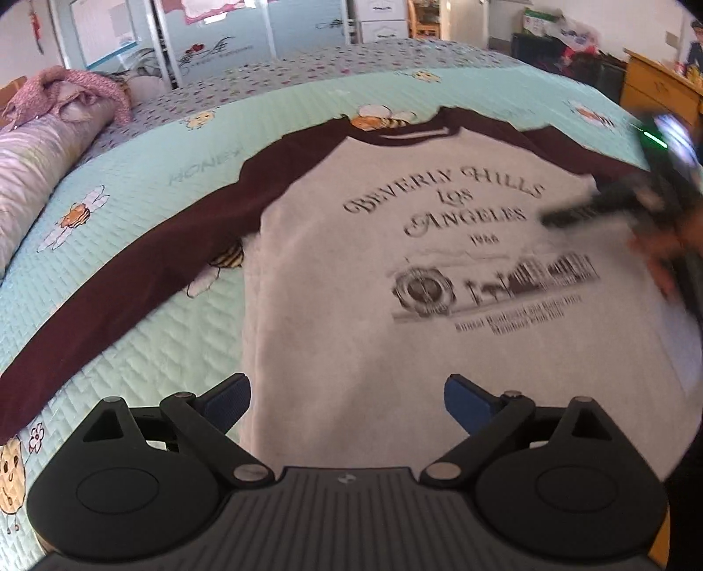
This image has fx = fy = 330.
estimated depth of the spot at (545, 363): 193 millimetres
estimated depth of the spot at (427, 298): 239 millimetres
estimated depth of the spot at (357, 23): 1699 millimetres
